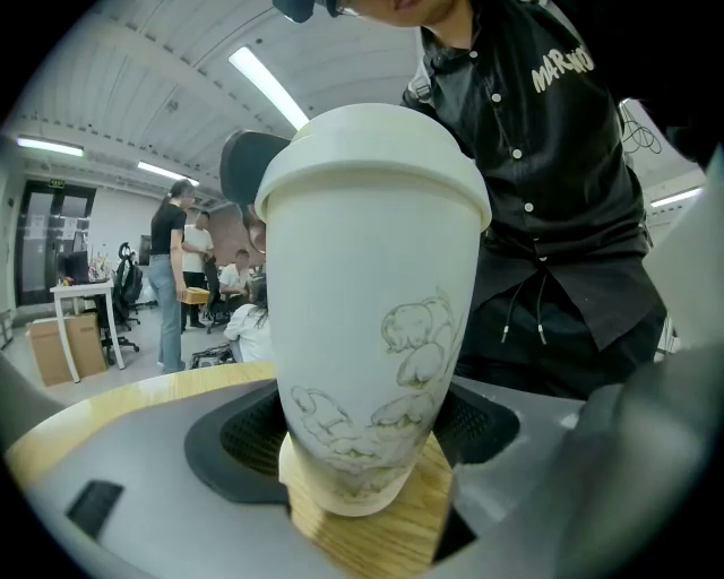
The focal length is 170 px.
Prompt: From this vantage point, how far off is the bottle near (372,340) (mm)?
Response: Approximately 76 mm.

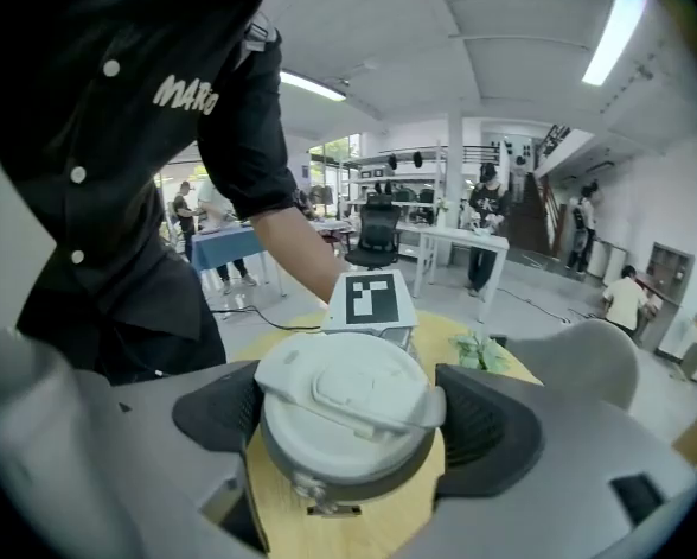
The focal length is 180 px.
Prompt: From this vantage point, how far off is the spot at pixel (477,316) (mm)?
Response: Approximately 1689 mm.

